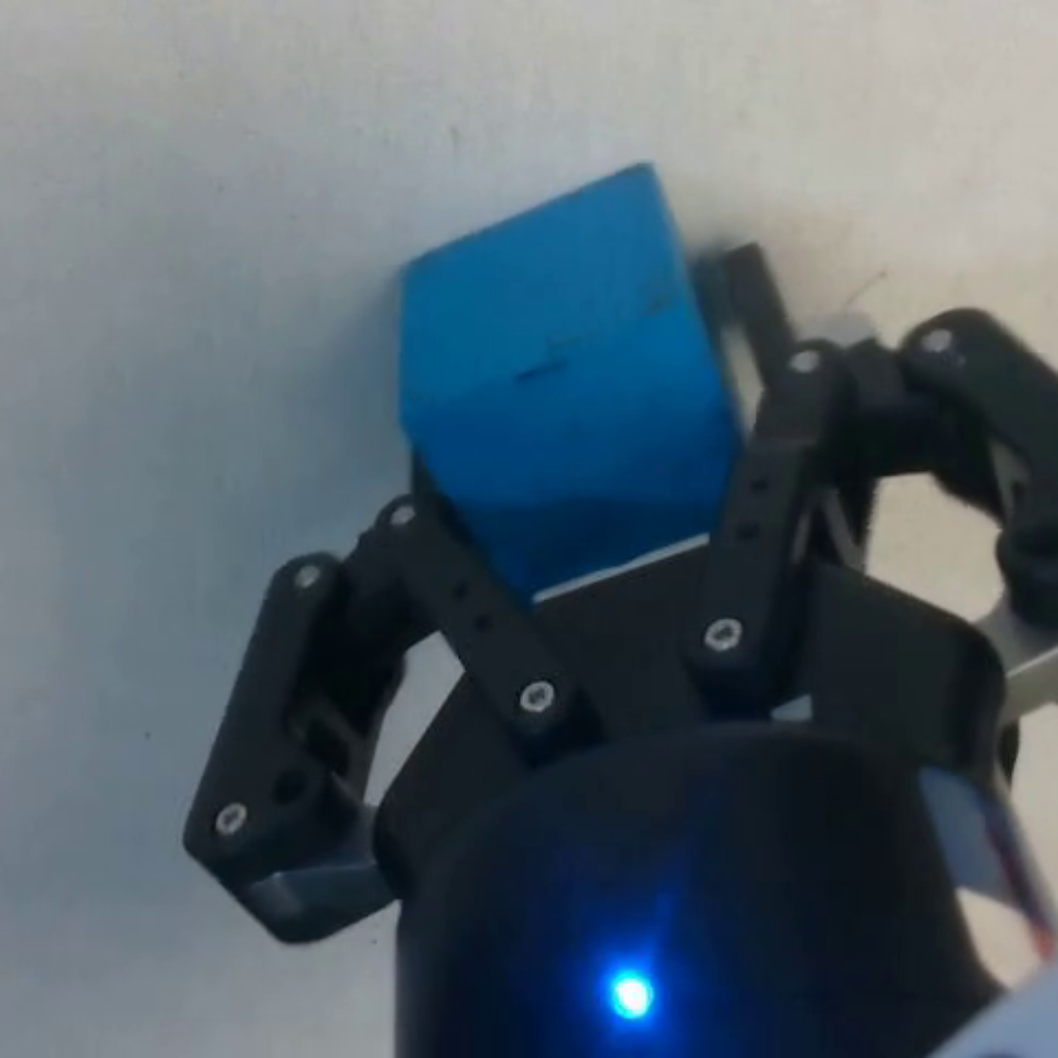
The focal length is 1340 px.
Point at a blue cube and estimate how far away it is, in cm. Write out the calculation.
Position in the image: (563, 395)
Edges: (415, 444), (706, 335)
Span in pixels = √((706 − 415)² + (444 − 335)²) = 311 px
Physical span ≈ 4.6 cm
Distance from the camera = focal length × physical span / span in pixels = 1340 × 4.6 / 311 = 19.8 cm
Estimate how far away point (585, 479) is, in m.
0.205
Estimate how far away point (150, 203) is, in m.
0.246
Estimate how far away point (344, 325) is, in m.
0.262
